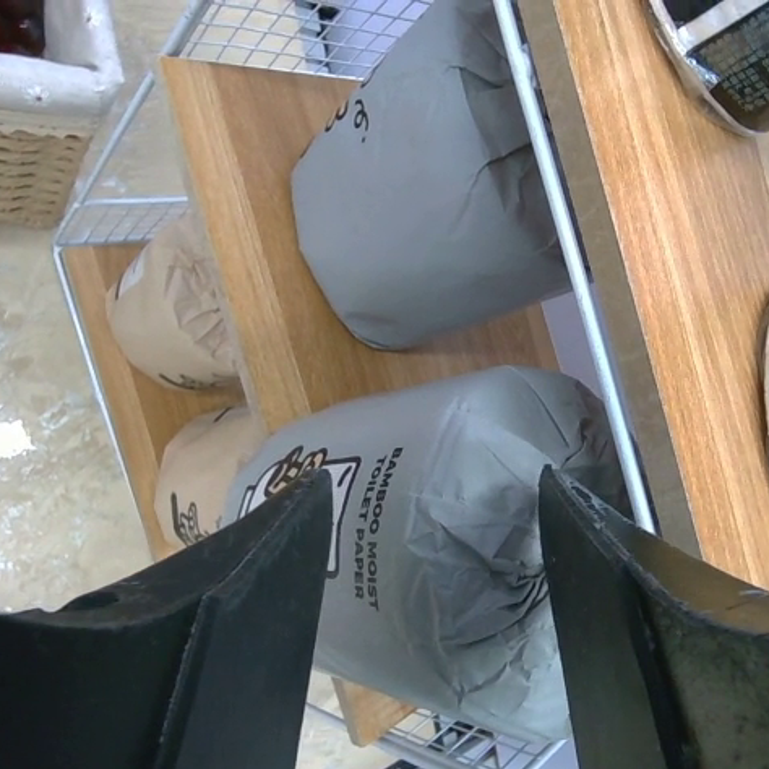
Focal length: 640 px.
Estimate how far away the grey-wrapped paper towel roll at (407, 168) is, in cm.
23.2
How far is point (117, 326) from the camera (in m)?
0.427
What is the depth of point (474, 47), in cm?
19.7
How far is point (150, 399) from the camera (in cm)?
45.4
